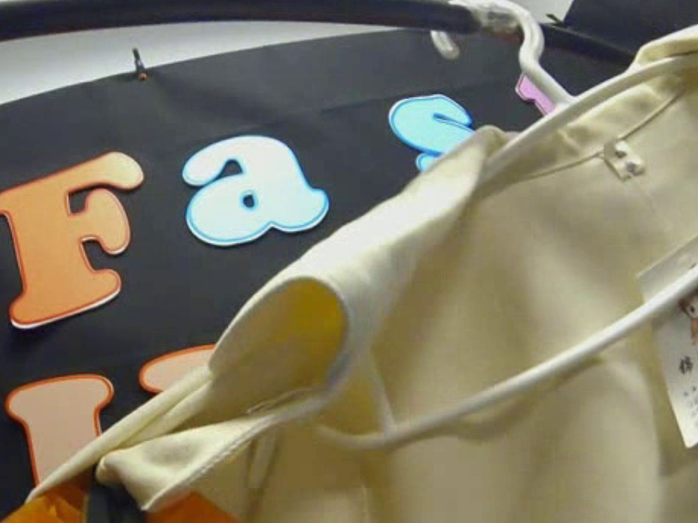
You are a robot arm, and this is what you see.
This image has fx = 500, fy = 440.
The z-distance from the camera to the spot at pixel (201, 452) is twelve centimetres.
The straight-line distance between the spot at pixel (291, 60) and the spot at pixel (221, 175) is thirty-eight centimetres.
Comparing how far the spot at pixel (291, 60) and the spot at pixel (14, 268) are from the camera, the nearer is the spot at pixel (14, 268).
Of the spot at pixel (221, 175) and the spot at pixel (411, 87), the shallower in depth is the spot at pixel (221, 175).
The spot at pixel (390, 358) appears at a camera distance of twenty-one centimetres.
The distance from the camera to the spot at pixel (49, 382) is fifty-six centimetres.
